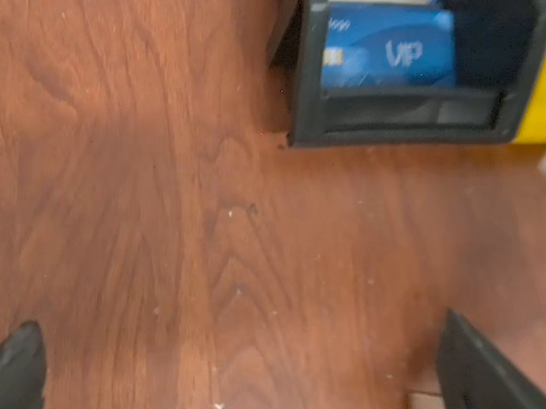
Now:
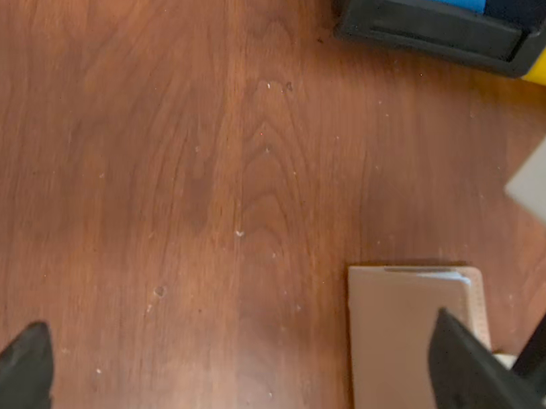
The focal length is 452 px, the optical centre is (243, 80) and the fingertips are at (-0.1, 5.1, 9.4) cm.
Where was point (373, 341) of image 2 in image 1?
out of view
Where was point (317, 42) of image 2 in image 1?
[278, 149]
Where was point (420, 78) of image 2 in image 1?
[402, 162]
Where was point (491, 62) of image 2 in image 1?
[472, 134]
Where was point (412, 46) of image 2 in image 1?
[378, 138]
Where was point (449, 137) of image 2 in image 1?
[448, 224]
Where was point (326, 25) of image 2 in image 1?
[283, 128]
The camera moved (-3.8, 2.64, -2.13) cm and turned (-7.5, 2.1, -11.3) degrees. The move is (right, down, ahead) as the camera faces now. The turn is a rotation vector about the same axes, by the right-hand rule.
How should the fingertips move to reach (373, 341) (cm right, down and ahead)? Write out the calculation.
Same point in image 1: out of view, so can't triangulate
Estimated depth ~ 21.0 cm
Right of the camera ~ 6.1 cm
Down from the camera ~ 11.3 cm
From the fingertips = (right, down, depth) - fingertips = (6.1, 11.3, 21.0) - (-0.1, 5.1, 9.4) = (6.2, 6.2, 11.6) cm
Between the fingers? no
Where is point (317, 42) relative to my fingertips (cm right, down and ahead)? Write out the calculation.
Same point in image 1: (278, 149)
Lens distortion: small
Without the rotation = (278, 149) rotated by (7.5, -2.1, 11.3) degrees = (253, 93)
Disparity in x = 253 - 317 = -64 px
Pixels from centre = 253 - 243 = 10 px
Depth = (focal length * move right - pixels from centre * move ahead) / disparity = (452 * (-3.8) - 10 * (-2.13)) / (-64) = (-1717.6 - (-21.3)) / (-64) = -1696.3 / (-64) = 26.5 cm
Right of the camera = (x - centre x) * depth / focal length = (317 - 243) * 26.5 / 452 = 4.3 cm
Down from the camera = (y - centre y) * depth / focal length = (42 - 80) * 26.5 / 452 = -2.2 cm
From the fingertips = (right, down, depth) - fingertips = (4.3, -2.2, 26.5) - (-0.1, 5.1, 9.4) = (4.4, -7.3, 17.1) cm
Between the fingers? no
